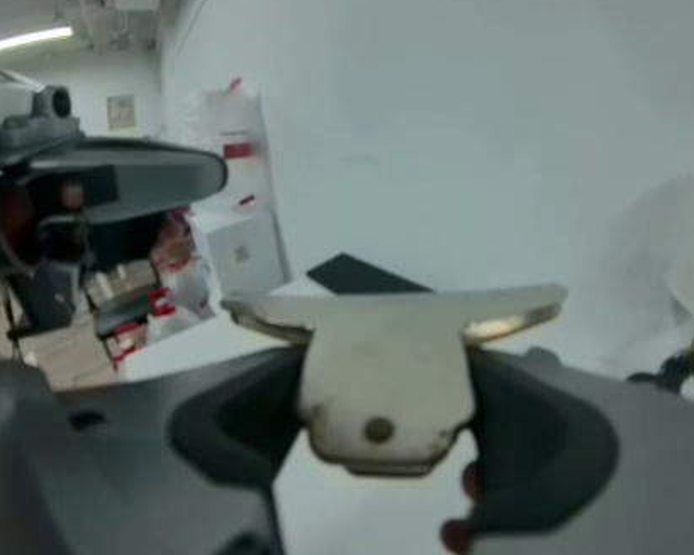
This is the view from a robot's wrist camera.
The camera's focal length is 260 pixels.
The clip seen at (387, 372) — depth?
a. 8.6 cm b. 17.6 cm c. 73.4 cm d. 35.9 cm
a.
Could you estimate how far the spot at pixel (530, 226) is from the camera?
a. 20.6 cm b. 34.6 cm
b.
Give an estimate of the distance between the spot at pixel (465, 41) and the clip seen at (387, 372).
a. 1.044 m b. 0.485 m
b.
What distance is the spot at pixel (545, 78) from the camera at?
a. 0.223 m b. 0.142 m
a.
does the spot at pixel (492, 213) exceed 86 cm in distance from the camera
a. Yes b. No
b.
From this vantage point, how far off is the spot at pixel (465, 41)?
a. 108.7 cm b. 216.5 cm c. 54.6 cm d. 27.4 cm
d.
